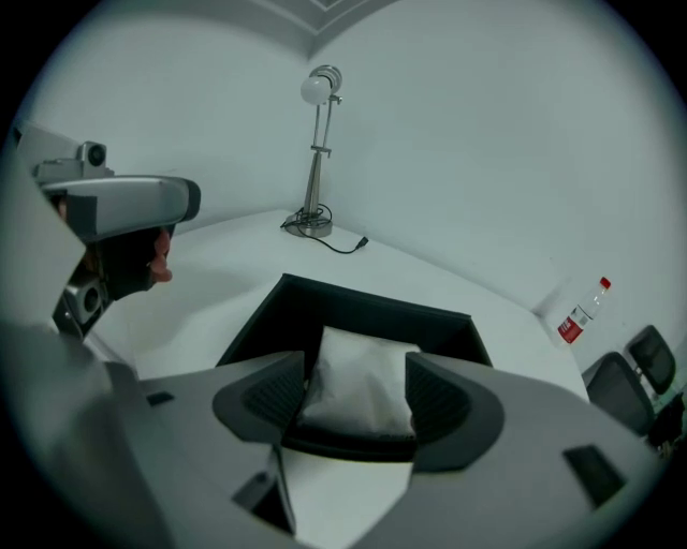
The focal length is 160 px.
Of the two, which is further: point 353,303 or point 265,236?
point 265,236

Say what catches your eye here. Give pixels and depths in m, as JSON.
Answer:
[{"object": "tissue pack", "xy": [365, 359], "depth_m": 0.123}, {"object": "box", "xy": [354, 307], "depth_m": 0.147}]

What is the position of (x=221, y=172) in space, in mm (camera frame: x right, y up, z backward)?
(-417, 339, -410)

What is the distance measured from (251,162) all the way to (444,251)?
72.8 centimetres

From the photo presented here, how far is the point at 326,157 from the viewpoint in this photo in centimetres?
52.6

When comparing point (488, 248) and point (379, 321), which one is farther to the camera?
point (488, 248)

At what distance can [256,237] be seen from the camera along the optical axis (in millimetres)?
414

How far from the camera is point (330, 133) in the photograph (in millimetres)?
479

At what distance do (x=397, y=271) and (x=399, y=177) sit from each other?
0.948 feet

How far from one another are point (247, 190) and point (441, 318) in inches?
27.42

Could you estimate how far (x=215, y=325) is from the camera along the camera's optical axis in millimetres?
192

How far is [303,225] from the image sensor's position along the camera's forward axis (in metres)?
0.450

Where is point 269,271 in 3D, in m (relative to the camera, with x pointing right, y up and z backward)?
(-0.154, 0.003, -0.308)

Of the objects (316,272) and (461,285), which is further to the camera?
(461,285)

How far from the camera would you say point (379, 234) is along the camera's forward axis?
1.780 feet

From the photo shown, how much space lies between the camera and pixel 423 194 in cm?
41.7

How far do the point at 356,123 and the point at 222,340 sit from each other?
660mm

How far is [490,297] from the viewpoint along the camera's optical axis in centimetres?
36.9
